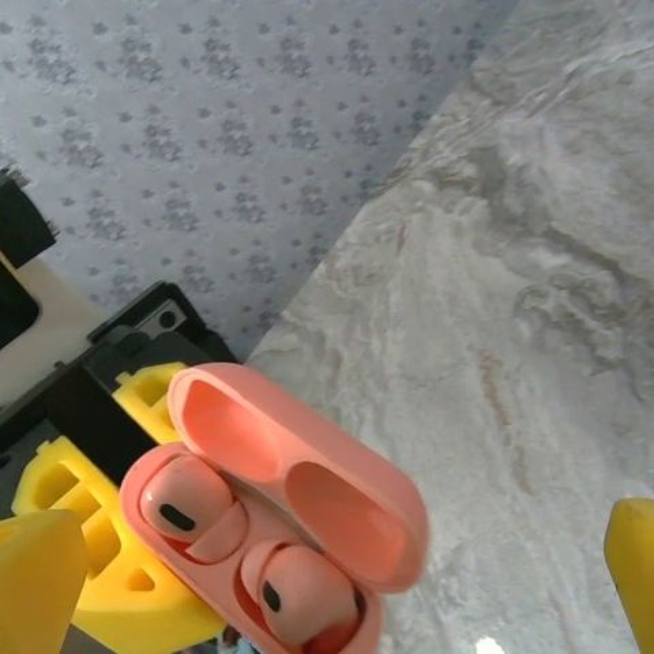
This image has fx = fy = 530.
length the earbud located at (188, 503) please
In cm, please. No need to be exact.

2 cm

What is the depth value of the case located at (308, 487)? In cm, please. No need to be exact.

10 cm

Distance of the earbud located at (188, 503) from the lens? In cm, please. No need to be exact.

10 cm

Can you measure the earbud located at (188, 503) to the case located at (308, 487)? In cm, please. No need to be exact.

2 cm

